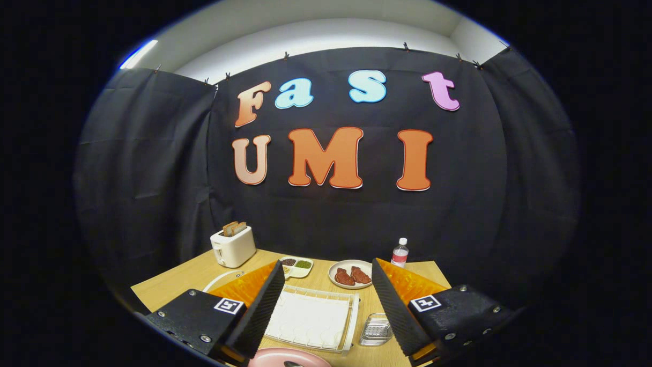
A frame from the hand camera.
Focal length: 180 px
What distance is the spot at [419, 226] from the camera at? Use centimeters. Round it.
Answer: 66
Let me know the depth of the spot at [464, 163]. Use centimeters. Round it.
Answer: 59
Along the viewing direction, how far away is the spot at [447, 225]? Use centimeters. Round it.
Answer: 62
